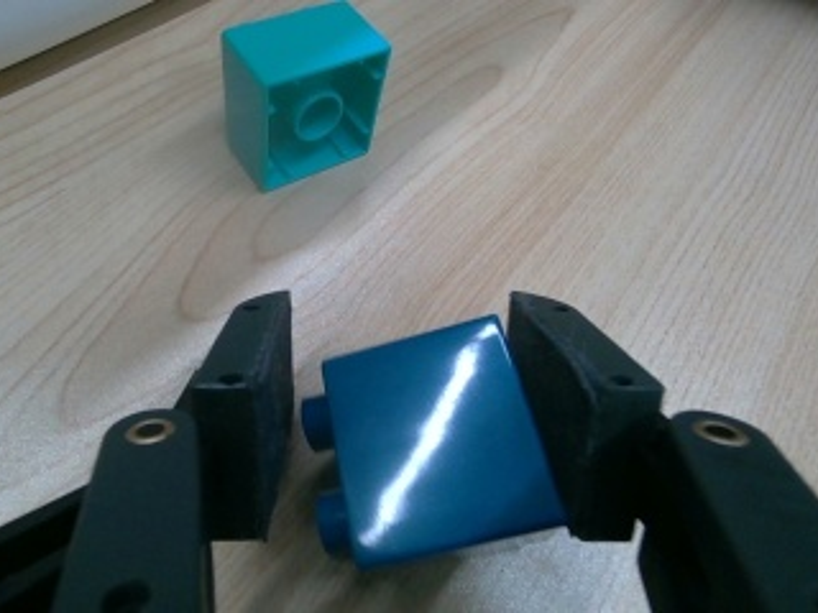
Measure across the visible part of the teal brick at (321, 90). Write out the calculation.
Real span ≈ 3.8 cm
Endpoints: (226, 114), (385, 75)
Apparent span = √((385 - 226)² + (114 - 75)²) = 164 px
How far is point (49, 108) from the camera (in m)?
0.139
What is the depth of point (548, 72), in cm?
17.6
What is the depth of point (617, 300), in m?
0.134
